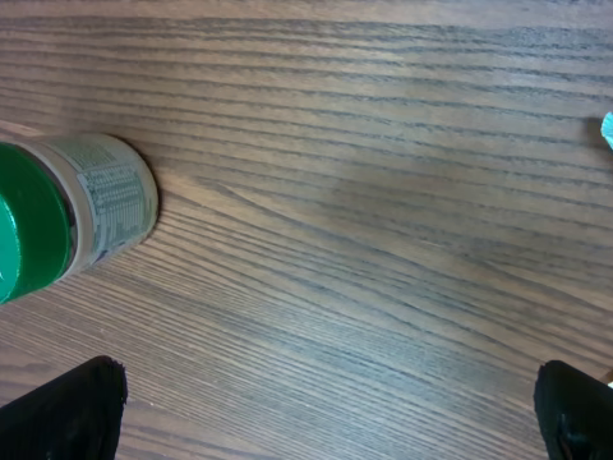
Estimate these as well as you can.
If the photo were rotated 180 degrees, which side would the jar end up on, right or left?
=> right
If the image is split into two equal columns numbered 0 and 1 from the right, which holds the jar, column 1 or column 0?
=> column 1
